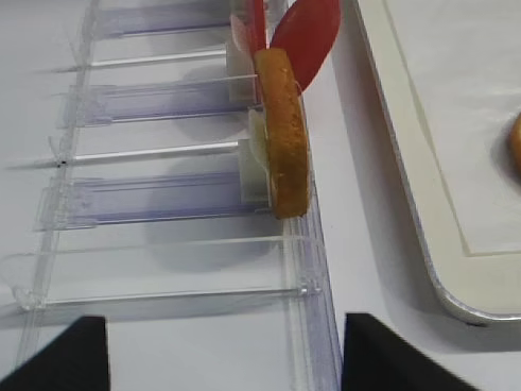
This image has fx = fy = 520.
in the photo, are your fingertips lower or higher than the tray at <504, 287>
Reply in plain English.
The fingertips are lower in the photo.
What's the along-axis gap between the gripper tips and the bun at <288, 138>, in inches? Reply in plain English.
Depth-wise, along the approach, the bun at <288, 138> lies in front of the fingers by 6.4 inches.
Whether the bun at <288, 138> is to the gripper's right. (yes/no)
yes
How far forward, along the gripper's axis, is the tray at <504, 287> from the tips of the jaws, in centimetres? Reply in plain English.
Along the tool axis, the tray at <504, 287> sits beyond the tool tip by 17.9 centimetres.
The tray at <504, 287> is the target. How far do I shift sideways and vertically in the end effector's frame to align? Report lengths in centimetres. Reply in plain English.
Aligning the claw with the tray at <504, 287> in the end effector's frame takes 17.2 centimetres to the right and 7.7 centimetres down.
